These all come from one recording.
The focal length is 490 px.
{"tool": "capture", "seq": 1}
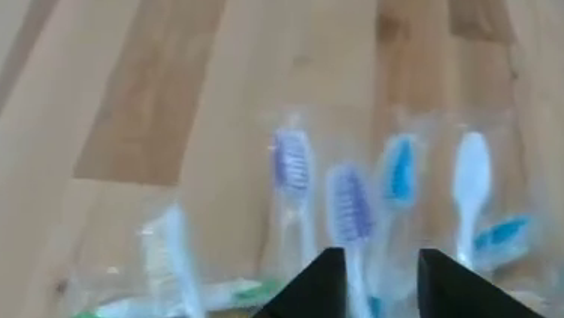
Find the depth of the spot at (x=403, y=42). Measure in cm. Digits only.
27.3
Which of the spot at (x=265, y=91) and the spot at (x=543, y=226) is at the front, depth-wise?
spot at (x=543, y=226)
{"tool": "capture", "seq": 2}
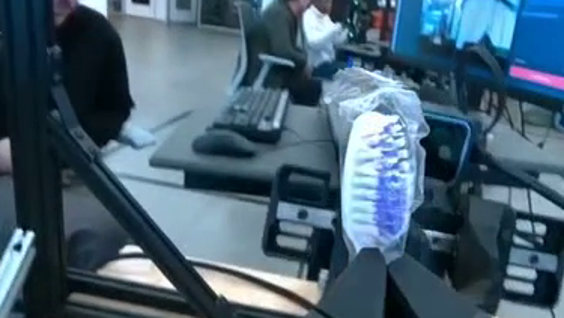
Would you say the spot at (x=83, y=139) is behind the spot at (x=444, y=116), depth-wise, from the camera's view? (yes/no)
Yes.
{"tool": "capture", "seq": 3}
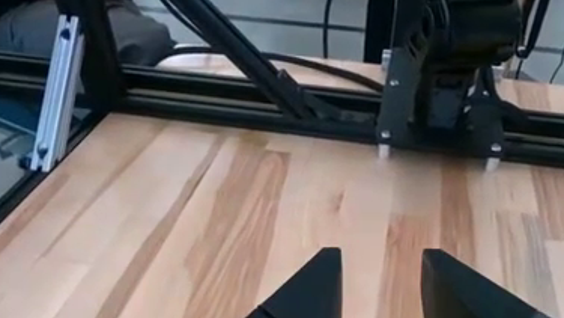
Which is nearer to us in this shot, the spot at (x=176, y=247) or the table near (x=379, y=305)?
table near (x=379, y=305)
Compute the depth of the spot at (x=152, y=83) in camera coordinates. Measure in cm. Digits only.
59.7
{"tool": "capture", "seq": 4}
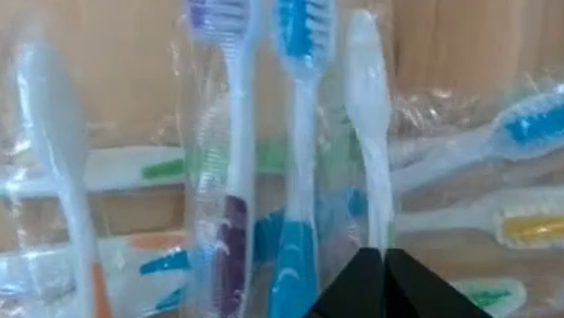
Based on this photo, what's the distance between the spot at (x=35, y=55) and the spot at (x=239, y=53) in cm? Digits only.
4.9
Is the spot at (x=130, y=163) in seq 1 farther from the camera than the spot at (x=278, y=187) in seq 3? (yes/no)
No.
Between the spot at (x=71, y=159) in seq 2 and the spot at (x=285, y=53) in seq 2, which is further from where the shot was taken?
spot at (x=285, y=53) in seq 2
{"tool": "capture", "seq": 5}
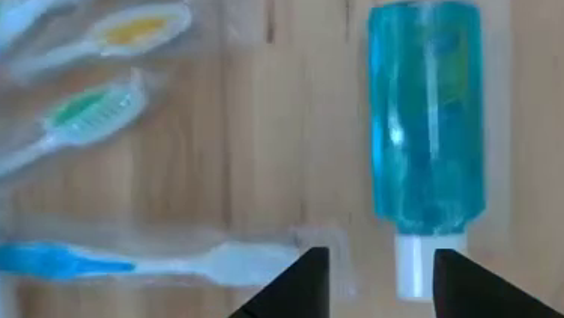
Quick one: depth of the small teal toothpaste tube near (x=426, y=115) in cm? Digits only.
14.1
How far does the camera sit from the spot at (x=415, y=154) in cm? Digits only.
14.2
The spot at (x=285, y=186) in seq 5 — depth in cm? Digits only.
16.8
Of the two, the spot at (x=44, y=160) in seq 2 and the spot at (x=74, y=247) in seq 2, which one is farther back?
spot at (x=74, y=247) in seq 2
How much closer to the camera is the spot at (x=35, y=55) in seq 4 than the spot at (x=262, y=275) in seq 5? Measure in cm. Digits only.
3.5
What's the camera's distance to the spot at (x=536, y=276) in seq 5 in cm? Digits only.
15.6
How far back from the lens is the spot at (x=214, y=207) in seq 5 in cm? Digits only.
17.2
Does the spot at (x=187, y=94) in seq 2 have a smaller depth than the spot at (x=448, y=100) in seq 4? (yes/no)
No.
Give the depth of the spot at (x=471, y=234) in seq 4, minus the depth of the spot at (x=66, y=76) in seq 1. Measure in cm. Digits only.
-13.6
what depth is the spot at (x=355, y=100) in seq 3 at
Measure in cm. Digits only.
53.9
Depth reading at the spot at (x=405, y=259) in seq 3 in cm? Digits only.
37.8
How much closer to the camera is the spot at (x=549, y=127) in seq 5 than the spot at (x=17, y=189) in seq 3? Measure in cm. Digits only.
31.0
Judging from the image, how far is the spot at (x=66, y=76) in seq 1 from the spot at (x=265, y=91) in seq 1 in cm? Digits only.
10.0
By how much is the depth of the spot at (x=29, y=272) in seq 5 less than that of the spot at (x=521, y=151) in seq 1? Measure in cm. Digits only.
6.5
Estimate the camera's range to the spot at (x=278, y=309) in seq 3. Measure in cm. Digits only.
7.4
